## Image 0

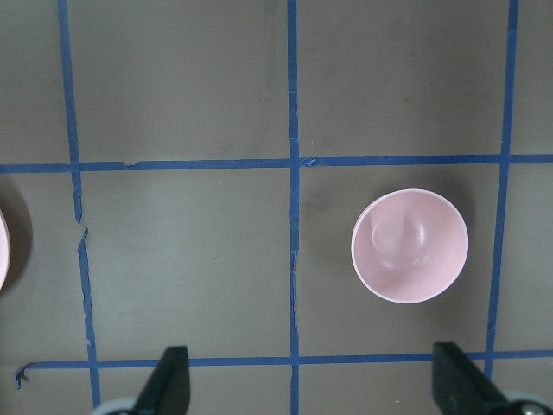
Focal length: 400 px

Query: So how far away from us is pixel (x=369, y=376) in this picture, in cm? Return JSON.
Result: {"estimate_cm": 48.8}
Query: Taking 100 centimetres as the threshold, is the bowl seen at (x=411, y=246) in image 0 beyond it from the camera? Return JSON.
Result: {"estimate": false}
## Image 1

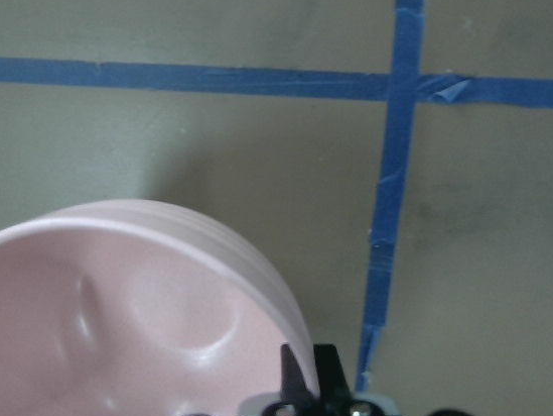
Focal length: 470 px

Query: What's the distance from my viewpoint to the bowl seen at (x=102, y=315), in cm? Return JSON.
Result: {"estimate_cm": 18.2}
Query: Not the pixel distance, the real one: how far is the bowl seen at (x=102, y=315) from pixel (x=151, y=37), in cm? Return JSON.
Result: {"estimate_cm": 10.9}
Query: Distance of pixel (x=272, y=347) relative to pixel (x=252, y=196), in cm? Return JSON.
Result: {"estimate_cm": 6.0}
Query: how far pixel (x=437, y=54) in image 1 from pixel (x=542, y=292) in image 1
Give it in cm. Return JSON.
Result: {"estimate_cm": 10.4}
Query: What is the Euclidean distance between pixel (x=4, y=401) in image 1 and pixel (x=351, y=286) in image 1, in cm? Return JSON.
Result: {"estimate_cm": 13.3}
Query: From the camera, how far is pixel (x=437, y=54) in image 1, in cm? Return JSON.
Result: {"estimate_cm": 16.6}
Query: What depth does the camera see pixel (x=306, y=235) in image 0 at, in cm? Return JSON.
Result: {"estimate_cm": 45.8}
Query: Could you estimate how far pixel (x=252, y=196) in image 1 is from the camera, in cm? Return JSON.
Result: {"estimate_cm": 19.2}
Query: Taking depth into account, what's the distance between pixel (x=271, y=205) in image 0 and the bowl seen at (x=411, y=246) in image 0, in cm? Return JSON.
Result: {"estimate_cm": 16.6}
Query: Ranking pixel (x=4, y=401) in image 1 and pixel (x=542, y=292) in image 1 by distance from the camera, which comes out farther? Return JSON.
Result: {"estimate": "pixel (x=542, y=292) in image 1"}
